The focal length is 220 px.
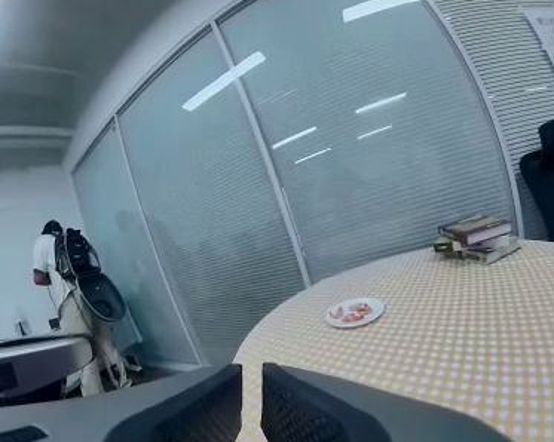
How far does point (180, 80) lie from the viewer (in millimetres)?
1310

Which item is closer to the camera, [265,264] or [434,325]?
[434,325]

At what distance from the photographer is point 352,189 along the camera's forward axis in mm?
1048

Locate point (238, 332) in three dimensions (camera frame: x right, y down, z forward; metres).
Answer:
(-0.252, 0.751, 1.369)

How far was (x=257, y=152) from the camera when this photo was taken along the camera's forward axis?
119.0 centimetres

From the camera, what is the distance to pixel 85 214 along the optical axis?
6.215 feet

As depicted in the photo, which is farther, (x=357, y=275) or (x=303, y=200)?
(x=303, y=200)

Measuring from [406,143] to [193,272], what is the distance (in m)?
1.433

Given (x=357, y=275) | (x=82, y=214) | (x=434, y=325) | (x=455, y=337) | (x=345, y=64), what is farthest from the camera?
(x=82, y=214)

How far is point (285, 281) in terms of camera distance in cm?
121.4

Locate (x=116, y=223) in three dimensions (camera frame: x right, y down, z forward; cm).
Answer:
(-140.6, -1.8, 169.8)

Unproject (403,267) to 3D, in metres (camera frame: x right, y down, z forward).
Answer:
(0.453, 0.155, 0.745)

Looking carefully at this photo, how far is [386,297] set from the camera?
0.571 meters

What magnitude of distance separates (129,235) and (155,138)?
824 mm

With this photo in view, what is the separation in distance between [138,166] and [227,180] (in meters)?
0.816

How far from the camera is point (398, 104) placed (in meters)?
0.932

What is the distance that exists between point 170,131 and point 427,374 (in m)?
1.682

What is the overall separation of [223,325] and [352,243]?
1.010 m

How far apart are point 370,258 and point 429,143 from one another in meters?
0.593

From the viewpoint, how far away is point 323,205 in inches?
43.48

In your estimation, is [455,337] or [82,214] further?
[82,214]

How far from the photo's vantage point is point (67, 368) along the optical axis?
103 mm

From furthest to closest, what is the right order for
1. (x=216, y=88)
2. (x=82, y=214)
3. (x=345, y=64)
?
(x=82, y=214), (x=216, y=88), (x=345, y=64)
